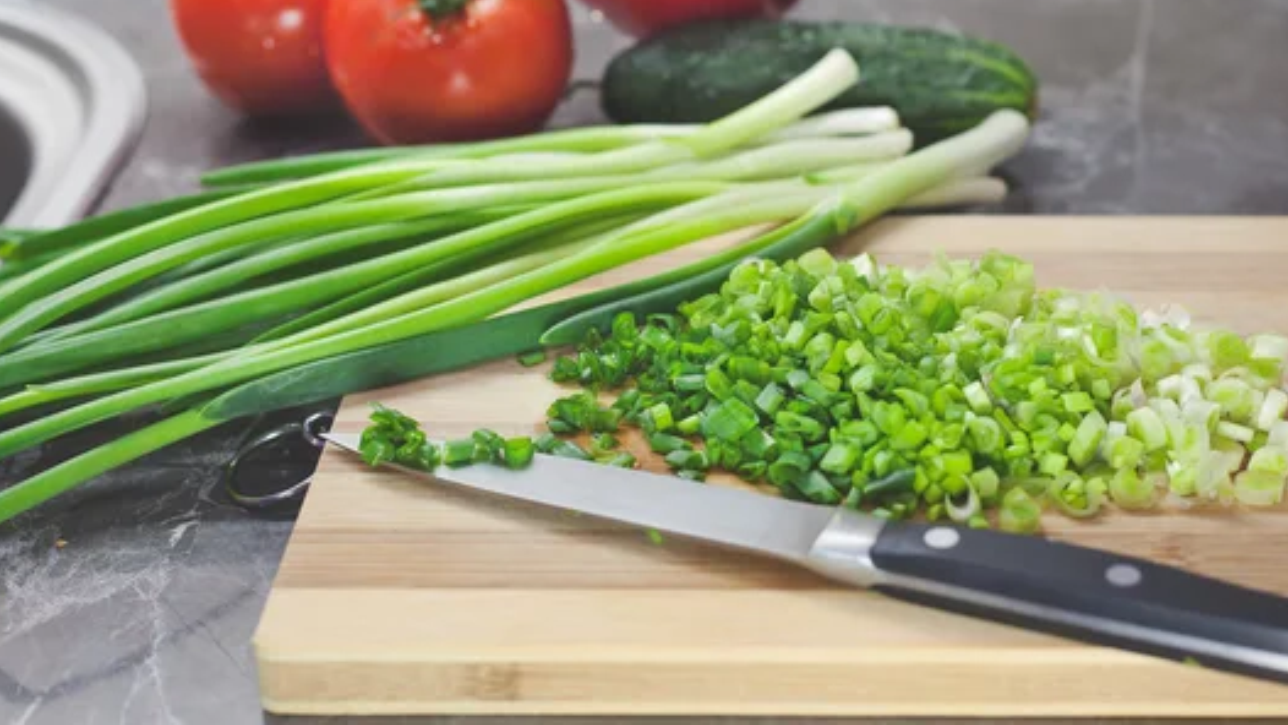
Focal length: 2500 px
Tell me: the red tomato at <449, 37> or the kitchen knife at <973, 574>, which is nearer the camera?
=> the kitchen knife
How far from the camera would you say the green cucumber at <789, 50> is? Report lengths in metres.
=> 0.725 metres
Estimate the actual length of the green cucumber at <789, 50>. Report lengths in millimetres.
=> 123 millimetres
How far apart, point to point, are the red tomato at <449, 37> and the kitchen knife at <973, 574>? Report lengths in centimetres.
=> 25.1 centimetres
